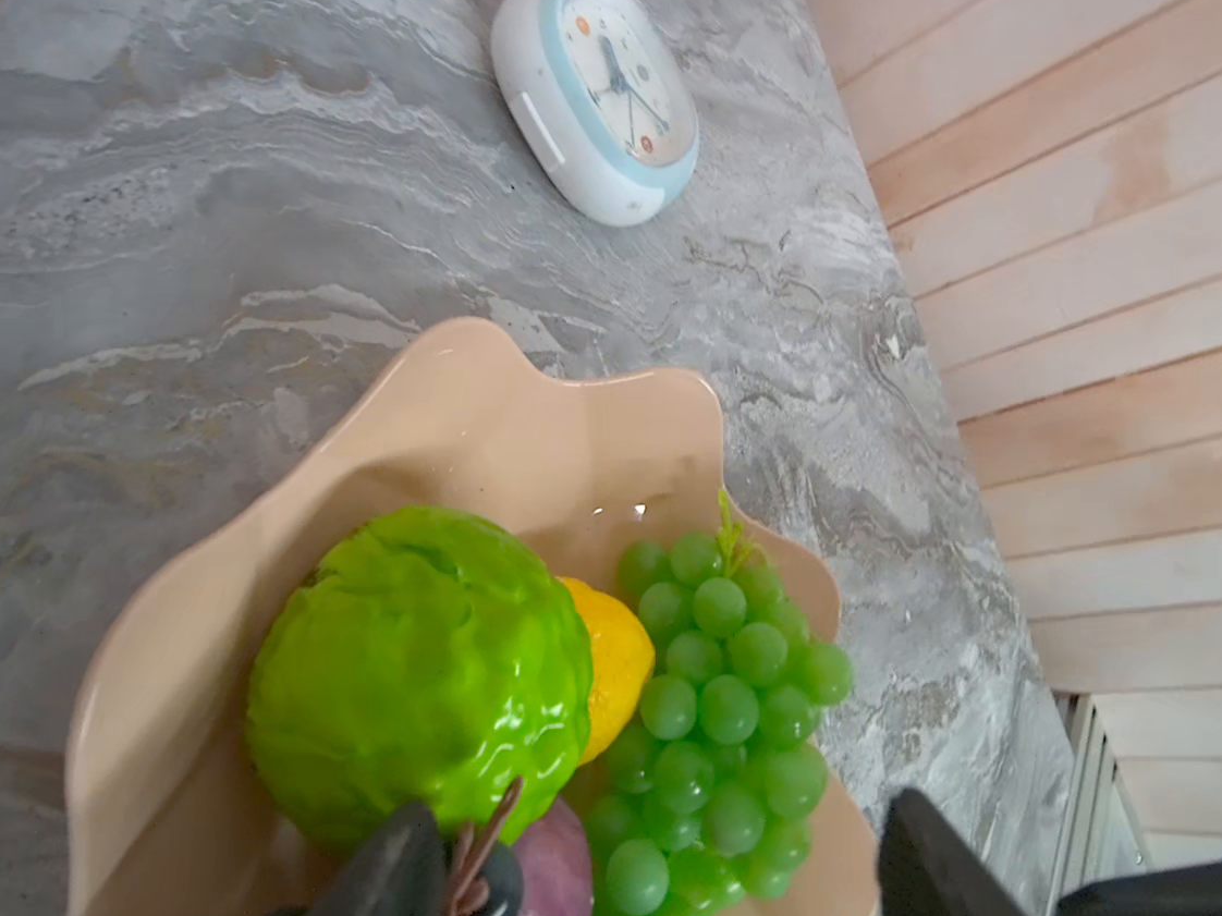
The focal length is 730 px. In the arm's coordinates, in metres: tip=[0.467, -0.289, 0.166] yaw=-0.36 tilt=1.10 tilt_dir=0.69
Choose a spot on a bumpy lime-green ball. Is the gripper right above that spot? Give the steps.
Bumpy lime-green ball: at (422, 682)
Where the gripper would land: (348, 815)
Error right in the image ≈ 0.003 m
Error up in the image ≈ 0.024 m
Image right, in the arm's axes = (cos(yaw), sin(yaw)) = (cos(-0.36), sin(-0.36)) = (0.936, -0.352)
Image up, in the arm's axes = (-sin(yaw), cos(yaw)) = (0.352, 0.936)
Move = error right × image right + error up × image up = 0.003 × (0.936, -0.352) + 0.024 × (0.352, 0.936) = (0.011, 0.021) m
Target = tip + move = (0.467, -0.289) + (0.011, 0.021) = (0.478, -0.268) m
Distance to move = √(0.011² + 0.021²) = 0.024 m
Lined up (within 0.02 m)? 0.024 ≥ 0.02, so no
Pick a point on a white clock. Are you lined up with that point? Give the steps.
White clock: at (596, 94)
Where the gripper would land: (348, 815)
Error right in the image ≈ 0.067 m
Error up in the image ≈ 0.245 m
Image right, in the arm's axes = (cos(yaw), sin(yaw)) = (cos(-0.36), sin(-0.36)) = (0.936, -0.352)
Image up, in the arm's axes = (-sin(yaw), cos(yaw)) = (0.352, 0.936)
Move = error right × image right + error up × image up = 0.067 × (0.936, -0.352) + 0.245 × (0.352, 0.936) = (0.149, 0.206) m
Target = tip + move = (0.467, -0.289) + (0.149, 0.206) = (0.616, -0.083) m
Distance to move = √(0.149² + 0.206²) = 0.254 m
Lined up (within 0.02 m)? 0.254 ≥ 0.02, so no
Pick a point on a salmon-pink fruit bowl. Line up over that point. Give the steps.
Salmon-pink fruit bowl: at (496, 375)
Where the gripper would land: (348, 815)
Error right in the image ≈ 0.024 m
Error up in the image ≈ 0.103 m
Image right, in the arm's axes = (cos(yaw), sin(yaw)) = (cos(-0.36), sin(-0.36)) = (0.936, -0.352)
Image up, in the arm's axes = (-sin(yaw), cos(yaw)) = (0.352, 0.936)
Move = error right × image right + error up × image up = 0.024 × (0.936, -0.352) + 0.103 × (0.352, 0.936) = (0.059, 0.088) m
Target = tip + move = (0.467, -0.289) + (0.059, 0.088) = (0.526, -0.201) m
Distance to move = √(0.059² + 0.088²) = 0.106 m
Lined up before moving (within 0.02 m)? 0.106 ≥ 0.02, so no
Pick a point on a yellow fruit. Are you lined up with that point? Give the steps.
Yellow fruit: at (612, 658)
Where the gripper would land: (348, 815)
Error right in the image ≈ 0.076 m
Error up in the image ≈ 0.036 m
Image right, in the arm's axes = (cos(yaw), sin(yaw)) = (cos(-0.36), sin(-0.36)) = (0.936, -0.352)
Image up, in the arm's axes = (-sin(yaw), cos(yaw)) = (0.352, 0.936)
Move = error right × image right + error up × image up = 0.076 × (0.936, -0.352) + 0.036 × (0.352, 0.936) = (0.084, 0.007) m
Target = tip + move = (0.467, -0.289) + (0.084, 0.007) = (0.551, -0.282) m
Distance to move = √(0.084² + 0.007²) = 0.084 m
Lined up (within 0.02 m)? 0.084 ≥ 0.02, so no
